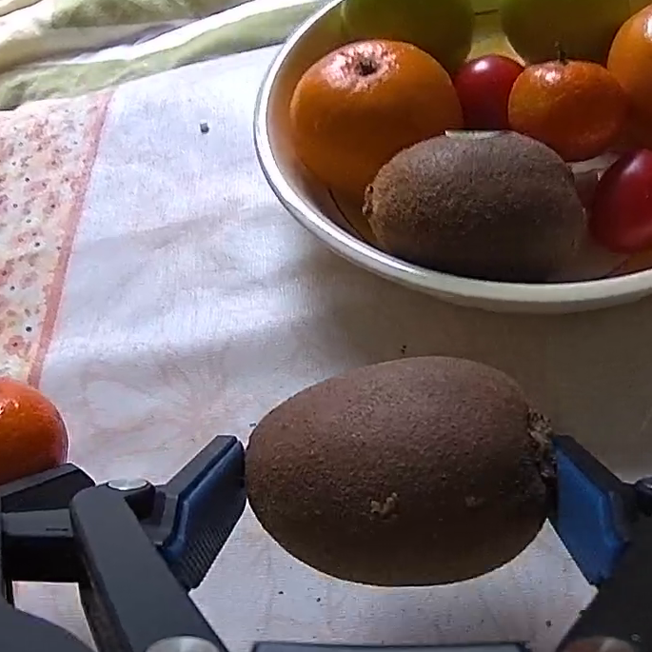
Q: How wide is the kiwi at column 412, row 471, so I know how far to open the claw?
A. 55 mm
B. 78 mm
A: A
